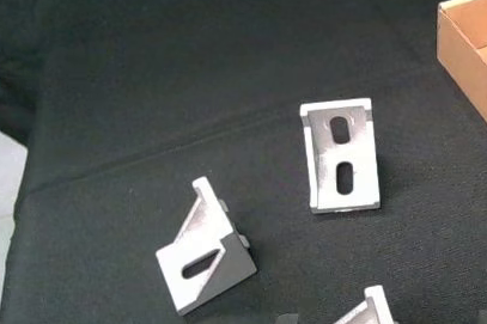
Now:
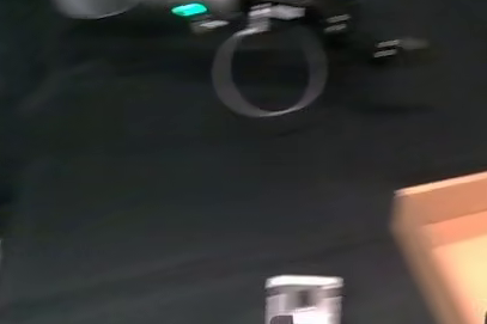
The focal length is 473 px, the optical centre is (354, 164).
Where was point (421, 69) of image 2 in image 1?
out of view
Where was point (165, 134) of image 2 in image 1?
[178, 9]
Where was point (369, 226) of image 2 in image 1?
[409, 62]
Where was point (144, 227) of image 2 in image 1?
[167, 97]
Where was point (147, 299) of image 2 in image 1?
[178, 161]
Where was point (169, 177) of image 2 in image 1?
[187, 47]
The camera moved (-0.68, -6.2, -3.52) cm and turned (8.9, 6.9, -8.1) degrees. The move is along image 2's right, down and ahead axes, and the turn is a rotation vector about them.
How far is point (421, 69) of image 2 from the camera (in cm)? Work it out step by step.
Match in image 1: out of view, so can't triangulate
Estimated depth ~ 52.1 cm
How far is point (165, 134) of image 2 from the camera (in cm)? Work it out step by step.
Match in image 1: (178, 9)
Lens distortion: small
Without the rotation = (178, 9) rotated by (-8.9, -6.9, 8.1) degrees = (138, 54)
Parallax in y = 54 - 134 = -80 px
Pixels from centre = 54 - 164 = -110 px
Depth = (focal length * move down - pixels from centre * move ahead) / parallax = (473 * (-6.2) - (-110) * (-3.52)) / (-80) = (-2932.6 - 387.2) / (-80) = -3319.8 / (-80) = 41.5 cm
